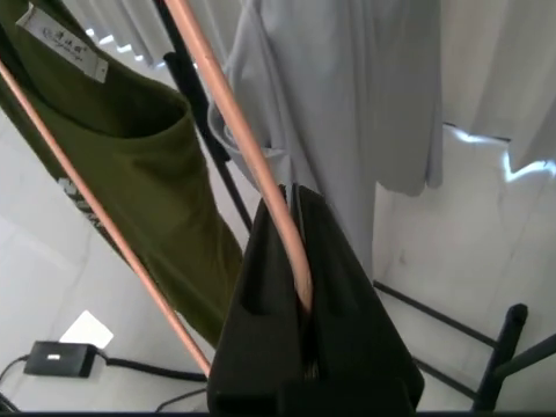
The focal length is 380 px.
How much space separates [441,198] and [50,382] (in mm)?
1379

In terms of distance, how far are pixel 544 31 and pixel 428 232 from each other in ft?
1.97

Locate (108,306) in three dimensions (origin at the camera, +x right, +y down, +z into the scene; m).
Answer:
(-0.583, 0.334, 1.235)

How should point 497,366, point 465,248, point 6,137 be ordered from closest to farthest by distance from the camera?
point 497,366 < point 465,248 < point 6,137

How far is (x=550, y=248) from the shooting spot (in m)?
1.11

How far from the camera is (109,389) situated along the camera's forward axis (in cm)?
107.2

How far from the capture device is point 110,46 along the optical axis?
6.787 ft

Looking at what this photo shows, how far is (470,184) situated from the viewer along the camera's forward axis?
1.27m

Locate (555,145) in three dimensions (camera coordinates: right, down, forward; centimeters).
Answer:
(82.4, -18.8, 114.3)

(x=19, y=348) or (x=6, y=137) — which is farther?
(x=6, y=137)

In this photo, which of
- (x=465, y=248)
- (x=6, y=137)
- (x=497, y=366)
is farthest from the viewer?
(x=6, y=137)

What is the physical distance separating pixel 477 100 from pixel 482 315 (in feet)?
2.14

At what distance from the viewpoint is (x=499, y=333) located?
3.281 feet

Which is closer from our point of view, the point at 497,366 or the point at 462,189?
the point at 497,366

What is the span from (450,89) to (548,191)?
0.45m

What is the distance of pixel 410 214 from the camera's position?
1.24 m

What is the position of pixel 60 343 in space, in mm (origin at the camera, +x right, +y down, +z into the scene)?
(-687, 426, 1126)

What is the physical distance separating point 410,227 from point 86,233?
1.20m

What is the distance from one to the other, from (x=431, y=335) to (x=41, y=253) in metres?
1.41

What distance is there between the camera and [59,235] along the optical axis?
1.44m

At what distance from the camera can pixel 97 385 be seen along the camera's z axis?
1082mm

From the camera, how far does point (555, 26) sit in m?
0.92

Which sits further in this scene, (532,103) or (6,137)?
(6,137)
